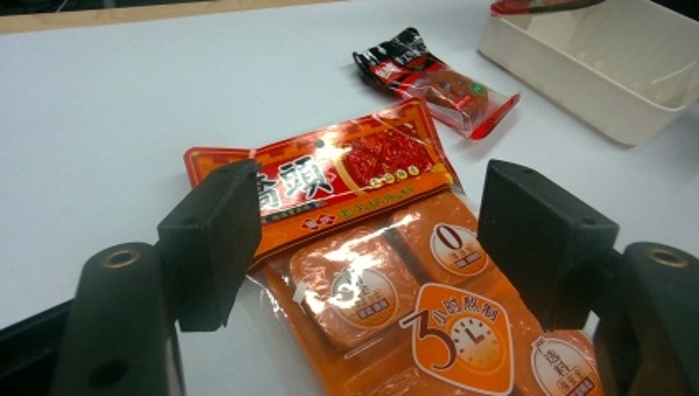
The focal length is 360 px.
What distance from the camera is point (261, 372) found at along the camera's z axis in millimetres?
169

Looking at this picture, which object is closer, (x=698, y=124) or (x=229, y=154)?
(x=229, y=154)

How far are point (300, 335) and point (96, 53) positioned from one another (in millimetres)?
305

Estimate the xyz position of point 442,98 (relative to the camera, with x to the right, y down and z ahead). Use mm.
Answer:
(85, -92, 327)

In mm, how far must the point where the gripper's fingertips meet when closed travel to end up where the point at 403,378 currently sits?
101

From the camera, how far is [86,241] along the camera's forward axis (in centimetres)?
19.5

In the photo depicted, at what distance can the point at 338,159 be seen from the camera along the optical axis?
256mm

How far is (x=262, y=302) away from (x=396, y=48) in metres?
0.309

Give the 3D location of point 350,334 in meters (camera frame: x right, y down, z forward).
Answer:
(0.000, 0.064, 0.170)

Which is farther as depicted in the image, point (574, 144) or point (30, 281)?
point (574, 144)

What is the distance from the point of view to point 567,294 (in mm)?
78

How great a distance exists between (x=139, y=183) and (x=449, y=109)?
251 mm

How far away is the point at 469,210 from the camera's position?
0.243 m

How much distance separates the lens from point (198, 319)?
0.254 ft

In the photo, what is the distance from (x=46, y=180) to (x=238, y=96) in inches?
5.79

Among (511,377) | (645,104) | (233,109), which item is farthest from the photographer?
(645,104)

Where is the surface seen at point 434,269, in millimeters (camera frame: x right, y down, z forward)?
(48, 40, 202)

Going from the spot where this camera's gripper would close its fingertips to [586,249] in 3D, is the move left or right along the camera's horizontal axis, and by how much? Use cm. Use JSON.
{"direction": "right", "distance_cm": 4.4}

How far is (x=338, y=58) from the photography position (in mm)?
378

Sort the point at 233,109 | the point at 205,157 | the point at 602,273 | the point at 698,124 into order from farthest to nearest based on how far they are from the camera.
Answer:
1. the point at 698,124
2. the point at 233,109
3. the point at 205,157
4. the point at 602,273

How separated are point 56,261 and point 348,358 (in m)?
0.159

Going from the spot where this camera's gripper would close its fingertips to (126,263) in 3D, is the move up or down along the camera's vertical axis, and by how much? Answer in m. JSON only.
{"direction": "down", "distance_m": 0.017}

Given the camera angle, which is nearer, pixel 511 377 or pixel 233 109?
pixel 511 377

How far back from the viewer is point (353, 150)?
0.262 meters

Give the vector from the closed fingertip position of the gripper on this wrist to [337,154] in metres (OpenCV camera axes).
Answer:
(-0.014, -0.027, 0.150)

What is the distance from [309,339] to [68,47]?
326mm

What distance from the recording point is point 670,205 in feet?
1.044
